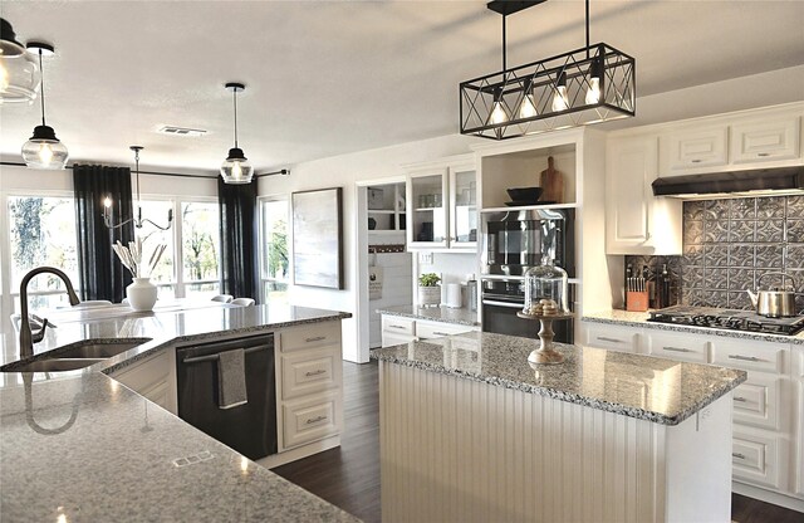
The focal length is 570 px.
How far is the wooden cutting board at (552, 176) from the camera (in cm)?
428.5
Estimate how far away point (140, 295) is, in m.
4.469
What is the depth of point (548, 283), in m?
2.420
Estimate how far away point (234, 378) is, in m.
3.248
